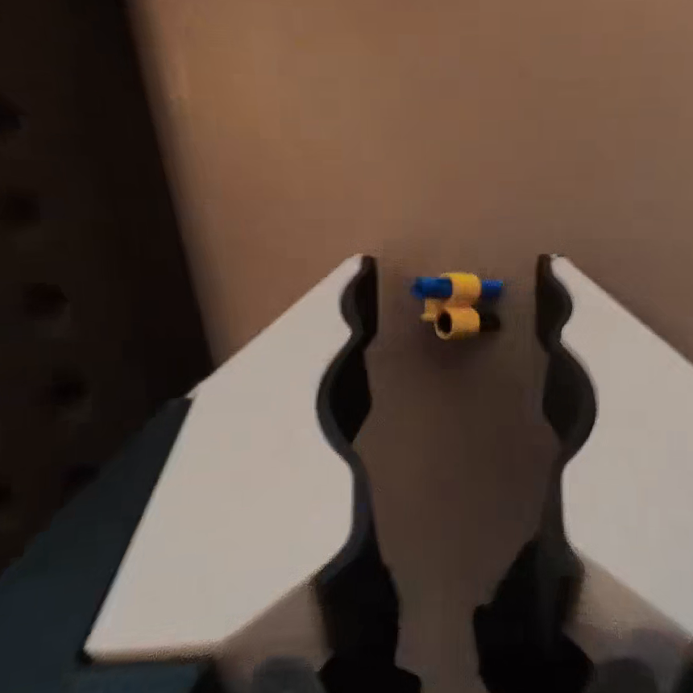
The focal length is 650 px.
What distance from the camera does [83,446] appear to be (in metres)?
0.169

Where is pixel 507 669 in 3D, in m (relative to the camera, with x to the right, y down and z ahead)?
(0.043, 0.083, 0.164)

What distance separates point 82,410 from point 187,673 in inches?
4.48

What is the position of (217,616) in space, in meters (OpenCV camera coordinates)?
(-0.012, 0.027, 0.069)

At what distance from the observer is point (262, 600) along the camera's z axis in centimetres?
7.0

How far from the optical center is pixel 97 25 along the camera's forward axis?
16.8 cm

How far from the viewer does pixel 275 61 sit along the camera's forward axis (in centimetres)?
16.9

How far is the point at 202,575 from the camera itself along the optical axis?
0.242ft

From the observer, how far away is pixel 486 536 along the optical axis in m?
0.164

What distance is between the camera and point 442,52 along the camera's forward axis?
157 mm

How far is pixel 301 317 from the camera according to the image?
11.5 cm

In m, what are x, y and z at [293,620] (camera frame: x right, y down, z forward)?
(-0.004, 0.028, 0.070)

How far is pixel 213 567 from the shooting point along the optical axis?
2.93 inches
